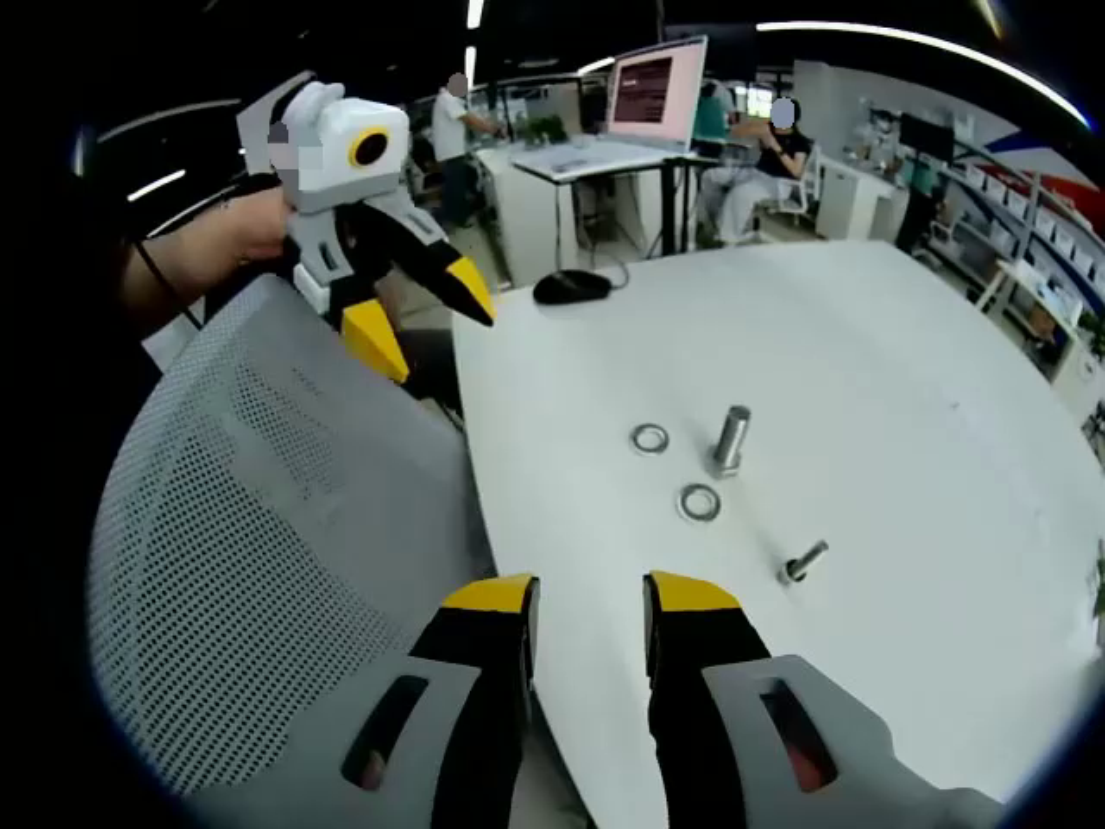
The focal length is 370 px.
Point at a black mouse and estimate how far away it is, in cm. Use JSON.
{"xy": [565, 285], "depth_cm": 48.7}
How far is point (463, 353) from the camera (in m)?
0.446
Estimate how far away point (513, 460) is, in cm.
32.5
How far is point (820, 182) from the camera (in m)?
2.399
